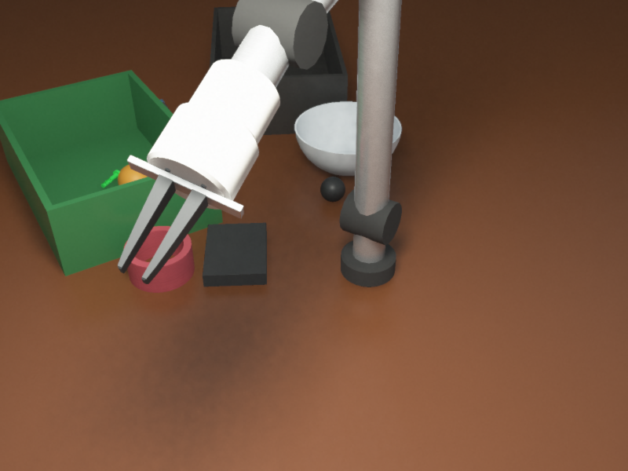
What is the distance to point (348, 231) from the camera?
1.01 metres

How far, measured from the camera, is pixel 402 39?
1.77m

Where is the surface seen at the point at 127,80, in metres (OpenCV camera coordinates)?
(-0.354, -0.294, 1.347)

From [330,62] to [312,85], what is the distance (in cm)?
24.7

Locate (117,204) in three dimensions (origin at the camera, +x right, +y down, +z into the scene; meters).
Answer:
(-0.289, -0.046, 1.042)

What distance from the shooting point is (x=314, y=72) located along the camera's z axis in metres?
1.61

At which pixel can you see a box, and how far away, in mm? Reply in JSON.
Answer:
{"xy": [235, 255], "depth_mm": 1064}

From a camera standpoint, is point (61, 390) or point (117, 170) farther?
point (117, 170)

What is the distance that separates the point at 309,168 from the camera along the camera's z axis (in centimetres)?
129.9

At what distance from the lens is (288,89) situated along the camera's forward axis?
4.392 ft

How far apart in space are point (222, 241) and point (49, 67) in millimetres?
830

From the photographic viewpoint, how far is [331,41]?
59.31 inches

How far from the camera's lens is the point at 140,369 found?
917 millimetres

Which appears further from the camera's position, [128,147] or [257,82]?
[128,147]

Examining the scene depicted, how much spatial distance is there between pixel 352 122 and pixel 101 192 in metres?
0.52

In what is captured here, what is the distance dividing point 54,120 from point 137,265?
46.0 cm

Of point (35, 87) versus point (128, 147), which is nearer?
point (128, 147)

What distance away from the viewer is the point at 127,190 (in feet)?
3.41
